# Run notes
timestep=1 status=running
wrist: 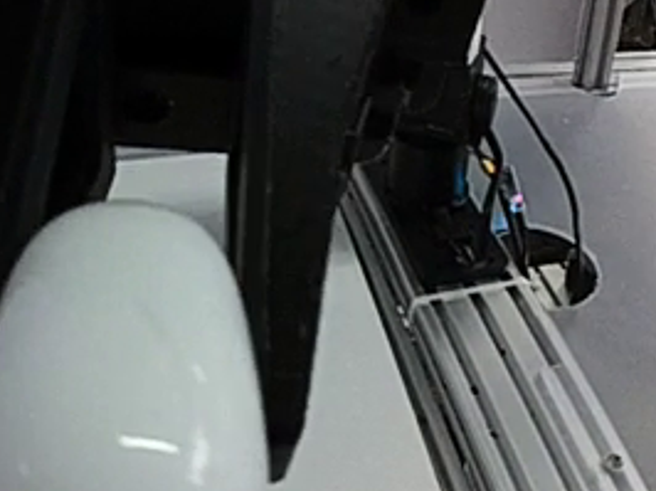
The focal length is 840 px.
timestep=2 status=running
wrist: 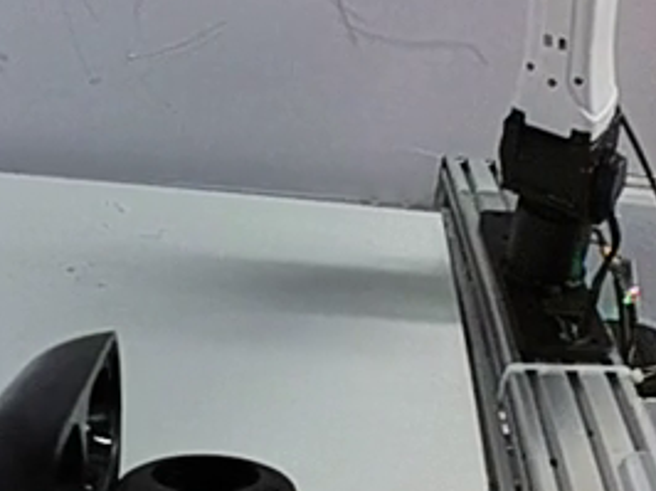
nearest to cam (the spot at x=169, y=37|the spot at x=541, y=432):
spot at x=541, y=432
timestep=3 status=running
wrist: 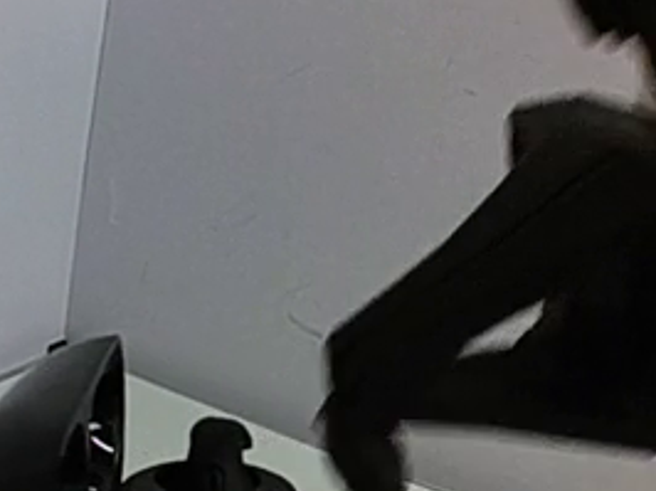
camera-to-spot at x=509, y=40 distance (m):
0.771
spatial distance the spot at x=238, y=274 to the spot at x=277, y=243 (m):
0.061
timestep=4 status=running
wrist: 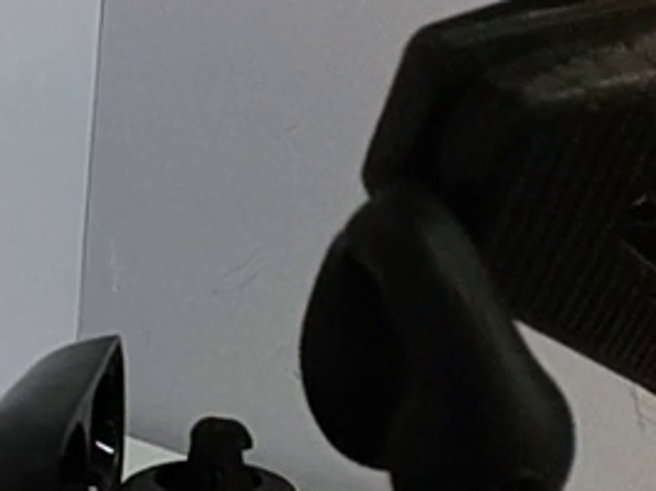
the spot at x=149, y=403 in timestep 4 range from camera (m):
0.971
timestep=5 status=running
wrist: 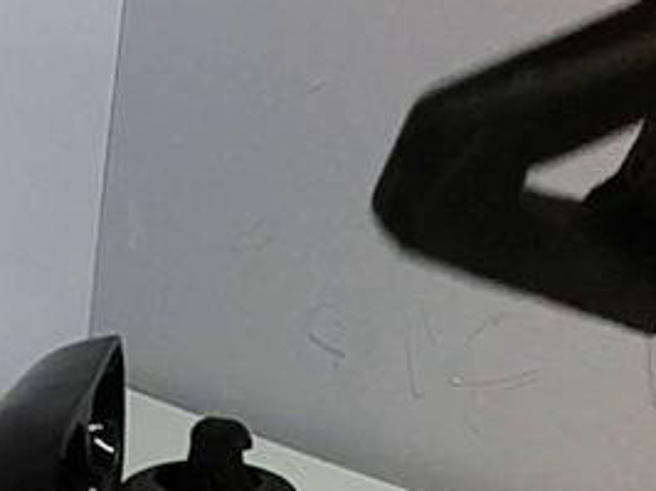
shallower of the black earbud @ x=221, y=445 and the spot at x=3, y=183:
black earbud @ x=221, y=445
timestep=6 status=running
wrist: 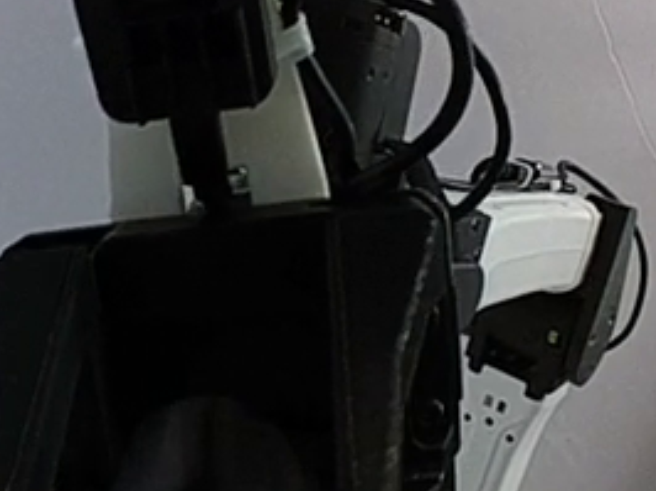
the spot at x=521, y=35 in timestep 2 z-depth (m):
0.741
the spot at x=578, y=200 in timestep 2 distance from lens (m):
0.558
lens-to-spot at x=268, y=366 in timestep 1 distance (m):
0.079
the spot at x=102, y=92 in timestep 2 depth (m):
0.764
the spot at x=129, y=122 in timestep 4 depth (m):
0.934
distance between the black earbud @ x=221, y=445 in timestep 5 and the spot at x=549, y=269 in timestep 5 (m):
0.045
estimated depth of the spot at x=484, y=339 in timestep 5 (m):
0.824
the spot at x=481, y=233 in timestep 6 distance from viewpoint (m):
0.368
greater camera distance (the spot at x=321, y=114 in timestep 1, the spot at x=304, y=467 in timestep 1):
spot at x=304, y=467 in timestep 1
